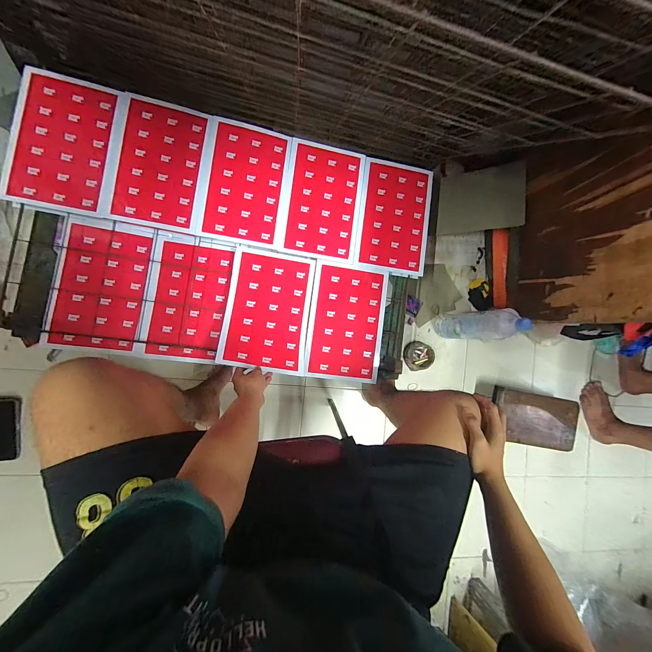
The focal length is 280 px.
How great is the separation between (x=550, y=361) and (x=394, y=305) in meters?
0.746

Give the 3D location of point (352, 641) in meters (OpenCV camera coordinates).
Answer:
(0.020, 0.235, 0.208)

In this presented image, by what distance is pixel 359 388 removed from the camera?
3.201 feet

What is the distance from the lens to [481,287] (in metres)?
1.047

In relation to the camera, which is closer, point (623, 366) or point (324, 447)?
point (324, 447)

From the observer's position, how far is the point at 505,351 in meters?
1.099

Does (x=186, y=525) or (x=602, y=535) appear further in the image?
(x=602, y=535)

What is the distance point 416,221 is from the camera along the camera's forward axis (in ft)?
2.748

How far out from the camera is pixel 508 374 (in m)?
1.112

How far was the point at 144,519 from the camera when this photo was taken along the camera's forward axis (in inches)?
9.03

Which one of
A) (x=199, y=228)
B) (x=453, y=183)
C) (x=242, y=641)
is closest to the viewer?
(x=242, y=641)

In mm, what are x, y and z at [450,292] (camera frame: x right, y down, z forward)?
(473, -128, 1056)

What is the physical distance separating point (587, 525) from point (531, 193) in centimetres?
145.4

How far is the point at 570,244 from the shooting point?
29.36 inches

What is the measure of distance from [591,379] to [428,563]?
4.263ft

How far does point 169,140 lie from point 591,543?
2230 mm

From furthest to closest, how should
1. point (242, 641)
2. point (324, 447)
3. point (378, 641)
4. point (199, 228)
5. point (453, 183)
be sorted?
1. point (453, 183)
2. point (199, 228)
3. point (324, 447)
4. point (378, 641)
5. point (242, 641)

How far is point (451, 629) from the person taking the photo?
104.6 centimetres

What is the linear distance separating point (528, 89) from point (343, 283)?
1.689ft

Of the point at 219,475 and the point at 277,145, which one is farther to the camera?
the point at 277,145

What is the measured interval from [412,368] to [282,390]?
0.467 metres

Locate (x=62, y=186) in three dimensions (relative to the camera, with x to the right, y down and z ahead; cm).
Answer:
(-65.5, -34.6, 69.1)

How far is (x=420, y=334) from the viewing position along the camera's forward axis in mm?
1031
